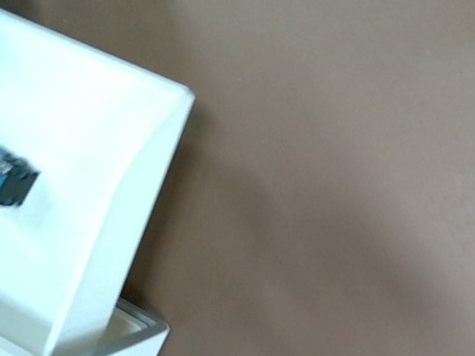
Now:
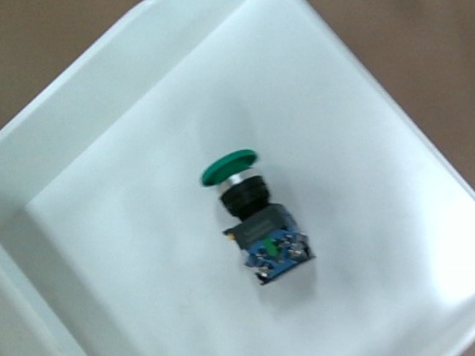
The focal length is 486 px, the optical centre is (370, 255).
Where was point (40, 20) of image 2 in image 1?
out of view
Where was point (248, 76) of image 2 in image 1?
out of view
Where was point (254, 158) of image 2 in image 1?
out of view
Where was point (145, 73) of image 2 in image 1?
out of view
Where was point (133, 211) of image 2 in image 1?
out of view
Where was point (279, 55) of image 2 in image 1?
out of view
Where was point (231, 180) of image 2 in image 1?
out of view
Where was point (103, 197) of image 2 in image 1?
out of view
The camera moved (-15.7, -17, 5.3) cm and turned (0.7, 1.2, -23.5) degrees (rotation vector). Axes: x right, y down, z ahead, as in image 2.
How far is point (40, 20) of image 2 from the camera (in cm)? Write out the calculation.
In image 1: out of view, so can't triangulate
Estimated depth ≈ 40.8 cm
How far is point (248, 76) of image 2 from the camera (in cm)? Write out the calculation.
In image 1: out of view, so can't triangulate
Estimated depth ≈ 32.3 cm
